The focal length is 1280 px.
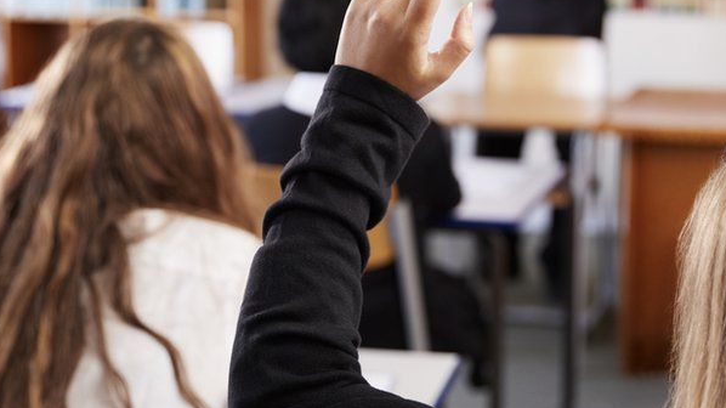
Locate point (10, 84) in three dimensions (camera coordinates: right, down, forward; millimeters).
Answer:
(-1551, -527, 5678)

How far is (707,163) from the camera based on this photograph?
354 cm

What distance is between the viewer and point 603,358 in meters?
3.94

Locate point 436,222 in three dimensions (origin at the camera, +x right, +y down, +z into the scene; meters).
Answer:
(0.17, 0.04, 2.96)

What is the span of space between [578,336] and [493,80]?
40.8 inches

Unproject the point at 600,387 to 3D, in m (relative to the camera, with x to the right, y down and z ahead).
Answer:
(0.69, 0.53, 3.69)

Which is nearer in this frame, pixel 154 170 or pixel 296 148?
pixel 154 170

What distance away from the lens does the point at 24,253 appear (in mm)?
1509

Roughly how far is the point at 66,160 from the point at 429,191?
4.49ft

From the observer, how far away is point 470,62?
5.79 meters

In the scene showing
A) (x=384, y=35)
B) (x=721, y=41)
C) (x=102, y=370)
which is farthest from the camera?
(x=721, y=41)

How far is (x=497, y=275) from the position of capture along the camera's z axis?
3.10 meters

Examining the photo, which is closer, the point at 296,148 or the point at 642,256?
the point at 296,148

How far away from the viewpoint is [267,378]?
0.78 m

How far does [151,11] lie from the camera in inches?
216

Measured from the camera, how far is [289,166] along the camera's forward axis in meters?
0.80

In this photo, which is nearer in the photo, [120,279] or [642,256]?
[120,279]

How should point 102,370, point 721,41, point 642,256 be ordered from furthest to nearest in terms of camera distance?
1. point 721,41
2. point 642,256
3. point 102,370

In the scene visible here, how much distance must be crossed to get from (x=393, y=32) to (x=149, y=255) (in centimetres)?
83

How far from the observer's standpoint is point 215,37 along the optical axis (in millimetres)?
4344

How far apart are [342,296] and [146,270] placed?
0.76 m

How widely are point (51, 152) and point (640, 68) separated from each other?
13.8 feet

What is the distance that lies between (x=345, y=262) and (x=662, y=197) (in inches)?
117
